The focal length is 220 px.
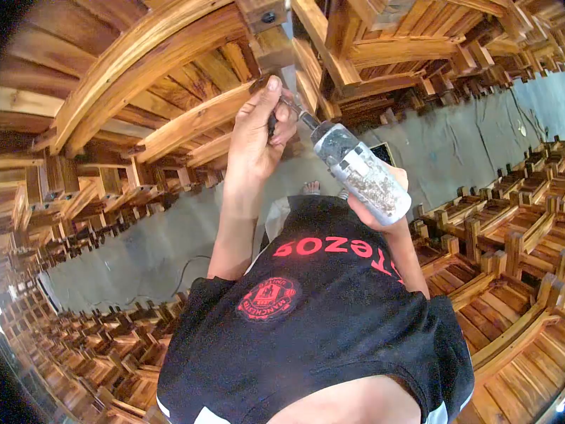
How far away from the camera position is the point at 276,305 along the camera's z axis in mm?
187

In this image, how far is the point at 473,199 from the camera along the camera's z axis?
1.059m

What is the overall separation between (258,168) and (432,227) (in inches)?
46.43

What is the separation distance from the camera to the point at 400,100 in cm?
111.5

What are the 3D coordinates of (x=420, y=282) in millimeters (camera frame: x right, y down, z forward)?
(243, 128, 315)

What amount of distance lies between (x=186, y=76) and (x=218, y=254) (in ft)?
1.119

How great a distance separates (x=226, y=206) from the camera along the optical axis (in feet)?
0.940

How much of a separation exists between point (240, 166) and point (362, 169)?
0.141 metres

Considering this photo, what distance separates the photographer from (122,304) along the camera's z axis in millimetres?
1560

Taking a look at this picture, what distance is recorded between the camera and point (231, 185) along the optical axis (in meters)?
0.266

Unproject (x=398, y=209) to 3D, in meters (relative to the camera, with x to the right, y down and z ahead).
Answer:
(0.118, -0.002, 0.201)

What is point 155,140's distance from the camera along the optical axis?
0.492m

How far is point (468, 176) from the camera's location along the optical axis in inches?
47.08

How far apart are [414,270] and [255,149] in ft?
1.008

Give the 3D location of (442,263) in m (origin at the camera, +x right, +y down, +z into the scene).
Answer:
(0.710, 0.238, 0.757)

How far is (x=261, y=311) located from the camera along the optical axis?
7.20 inches
